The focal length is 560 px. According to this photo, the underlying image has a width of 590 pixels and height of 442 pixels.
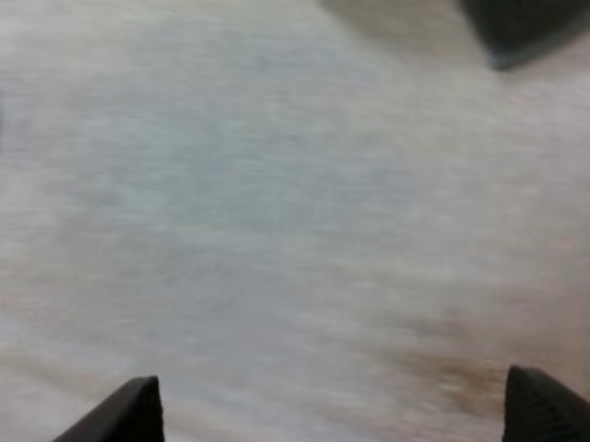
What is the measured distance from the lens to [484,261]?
299 mm

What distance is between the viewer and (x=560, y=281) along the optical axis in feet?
0.945

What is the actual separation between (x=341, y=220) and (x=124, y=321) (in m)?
0.151

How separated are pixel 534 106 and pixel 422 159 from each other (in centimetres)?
6.4

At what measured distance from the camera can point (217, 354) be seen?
0.333 metres

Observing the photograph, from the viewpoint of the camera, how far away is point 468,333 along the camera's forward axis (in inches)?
11.59

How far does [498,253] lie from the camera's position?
298 mm

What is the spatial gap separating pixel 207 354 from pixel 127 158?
0.143 meters

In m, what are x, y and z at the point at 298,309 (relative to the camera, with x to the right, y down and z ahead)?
(-0.002, 0.046, 0.323)

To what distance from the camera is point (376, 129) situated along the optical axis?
1.074 ft

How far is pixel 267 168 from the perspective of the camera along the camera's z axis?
34.5 centimetres

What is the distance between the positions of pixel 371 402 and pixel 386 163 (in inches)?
5.24

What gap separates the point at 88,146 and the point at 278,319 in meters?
0.184

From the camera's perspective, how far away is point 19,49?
0.424 m

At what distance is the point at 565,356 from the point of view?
0.916ft

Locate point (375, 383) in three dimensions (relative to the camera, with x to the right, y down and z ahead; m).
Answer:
(0.040, 0.083, 0.303)

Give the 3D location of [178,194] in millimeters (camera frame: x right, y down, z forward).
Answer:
(-79, -23, 361)

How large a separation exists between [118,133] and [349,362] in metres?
0.218
